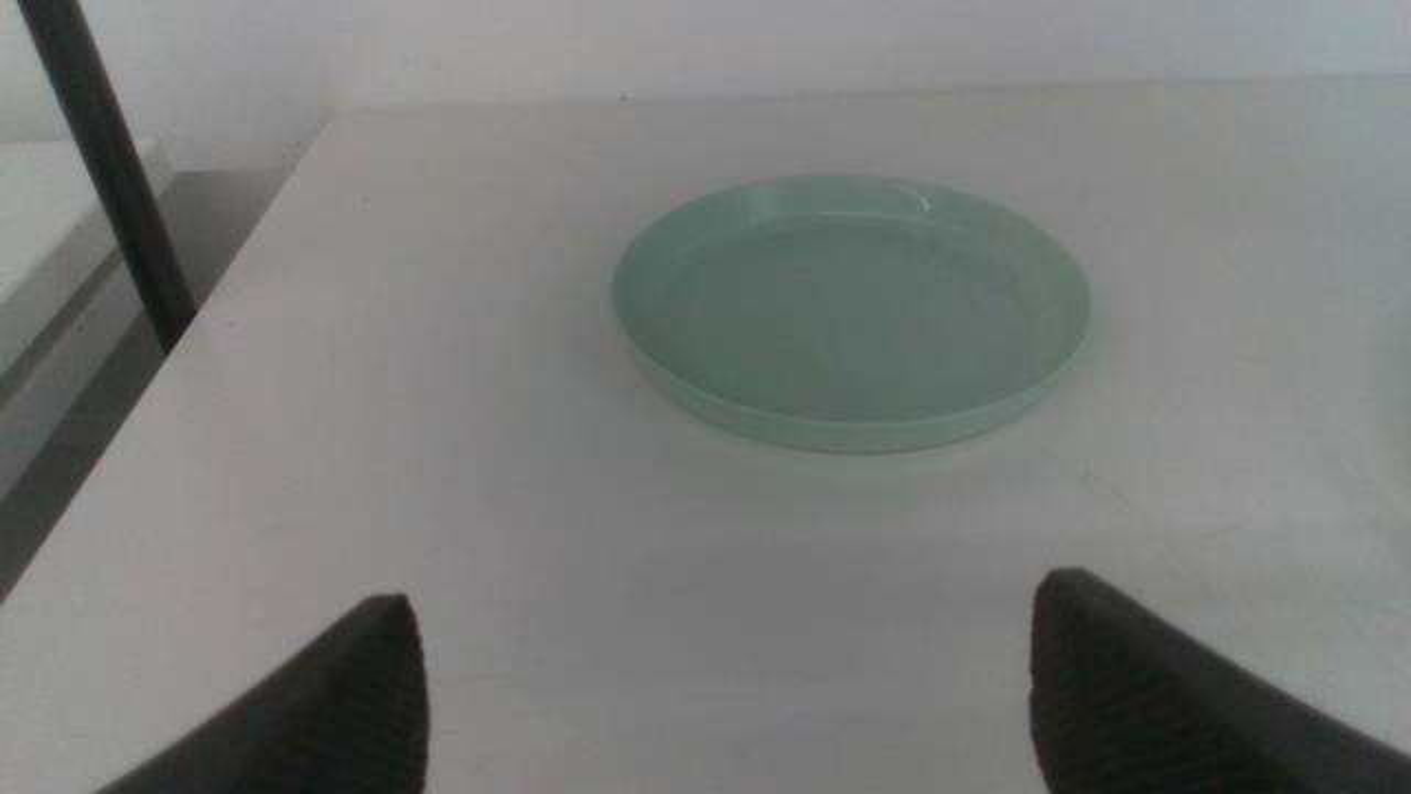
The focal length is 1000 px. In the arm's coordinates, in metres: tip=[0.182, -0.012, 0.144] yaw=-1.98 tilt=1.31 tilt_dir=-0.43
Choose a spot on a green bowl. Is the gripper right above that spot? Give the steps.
Green bowl: at (852, 309)
Going straight down, the gripper lands: below the image
Error right in the image ≈ 0.063 m
Error up in the image ≈ 0.277 m
Image right, in the arm's axes = (cos(yaw), sin(yaw)) = (cos(-1.98), sin(-1.98)) = (-0.398, -0.917)
Image up, in the arm's axes = (-sin(yaw), cos(yaw)) = (0.917, -0.398)
Move = error right × image right + error up × image up = 0.063 × (-0.398, -0.917) + 0.277 × (0.917, -0.398) = (0.229, -0.168) m
Target = tip + move = (0.182, -0.012) + (0.229, -0.168) = (0.411, -0.180) m
Distance to move = √(0.229² + (-0.168)²) = 0.284 m
Lined up (within 0.02 m)? 0.284 ≥ 0.02, so no
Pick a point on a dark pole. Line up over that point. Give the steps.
Dark pole: at (111, 179)
Going straight down, the gripper lands: below the image
Error right in the image ≈ -0.225 m
Error up in the image ≈ 0.283 m
Image right, in the arm's axes = (cos(yaw), sin(yaw)) = (cos(-1.98), sin(-1.98)) = (-0.398, -0.917)
Image up, in the arm's axes = (-sin(yaw), cos(yaw)) = (0.917, -0.398)
Move = error right × image right + error up × image up = -0.225 × (-0.398, -0.917) + 0.283 × (0.917, -0.398) = (0.349, 0.094) m
Target = tip + move = (0.182, -0.012) + (0.349, 0.094) = (0.531, 0.082) m
Distance to move = √(0.349² + 0.094²) = 0.361 m
Lined up to begin with (within 0.02 m)? 0.361 ≥ 0.02, so no
